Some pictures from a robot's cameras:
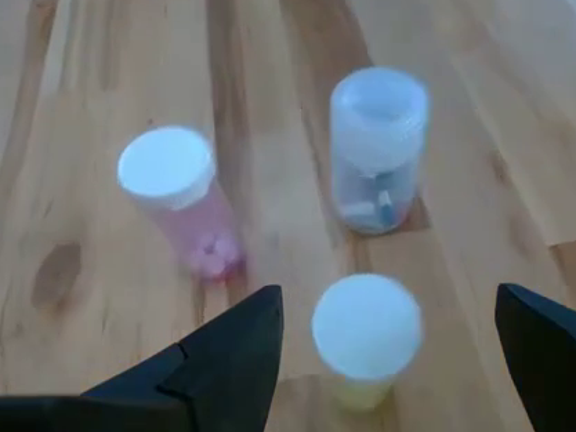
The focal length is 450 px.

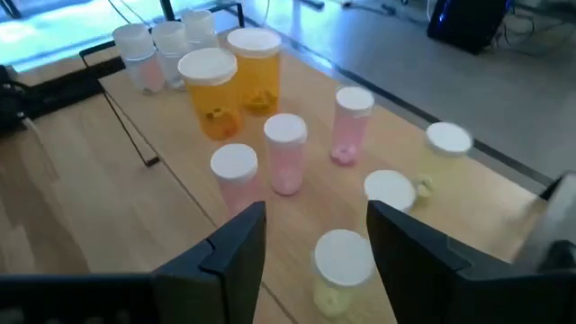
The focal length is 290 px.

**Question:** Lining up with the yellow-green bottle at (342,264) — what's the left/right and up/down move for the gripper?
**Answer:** 1.0 centimeters right and 2.9 centimeters down, then it's aligned.

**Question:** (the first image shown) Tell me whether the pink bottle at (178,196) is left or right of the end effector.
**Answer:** Easy: left.

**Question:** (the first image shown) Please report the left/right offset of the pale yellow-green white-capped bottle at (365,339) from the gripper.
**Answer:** Roughly 0.7 centimeters left.

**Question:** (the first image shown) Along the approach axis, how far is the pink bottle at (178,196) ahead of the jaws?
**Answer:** Looks like 2.4 centimeters.

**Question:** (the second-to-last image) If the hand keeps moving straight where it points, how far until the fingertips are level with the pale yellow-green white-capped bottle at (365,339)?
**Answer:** Something like 1.7 centimeters.

